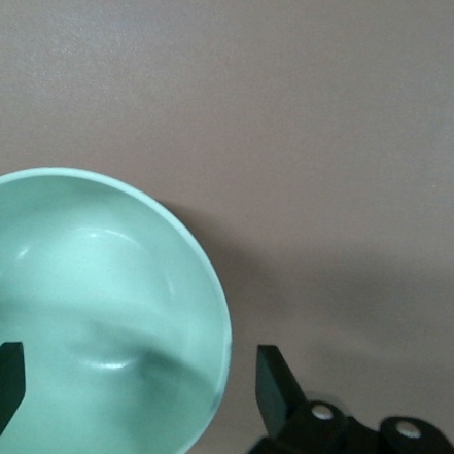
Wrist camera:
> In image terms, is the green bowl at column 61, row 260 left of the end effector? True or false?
true
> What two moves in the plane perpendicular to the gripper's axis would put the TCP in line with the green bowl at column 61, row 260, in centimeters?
It's 4.4 cm left and 2.8 cm up in the gripper's frame.
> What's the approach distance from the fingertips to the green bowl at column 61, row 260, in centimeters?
The green bowl at column 61, row 260: 4.3 cm.
